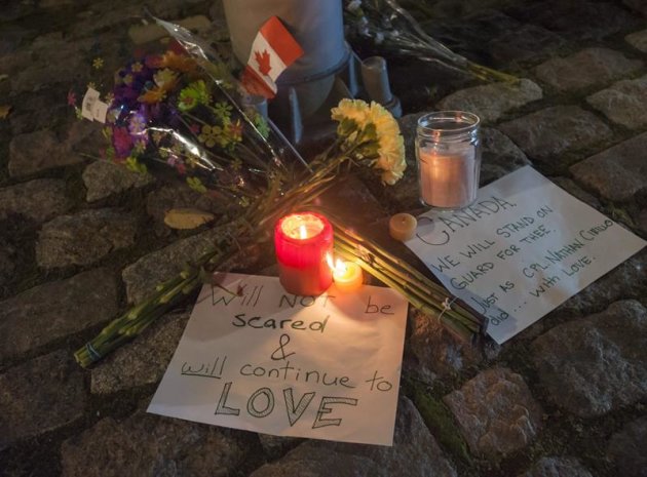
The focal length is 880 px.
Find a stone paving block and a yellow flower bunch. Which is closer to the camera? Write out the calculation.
Stone paving block: at (556, 133), depth ≈ 135.0 cm
Yellow flower bunch: at (377, 132), depth ≈ 111.7 cm
Compare the depths: 111.7 < 135.0
Closer to the camera: yellow flower bunch
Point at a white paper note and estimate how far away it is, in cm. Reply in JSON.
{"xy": [290, 362], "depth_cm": 105.1}
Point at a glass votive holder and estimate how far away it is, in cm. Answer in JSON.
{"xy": [448, 159], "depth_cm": 116.3}
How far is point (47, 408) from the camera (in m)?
1.04
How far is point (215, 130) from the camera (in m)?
1.18
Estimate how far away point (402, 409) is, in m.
1.00
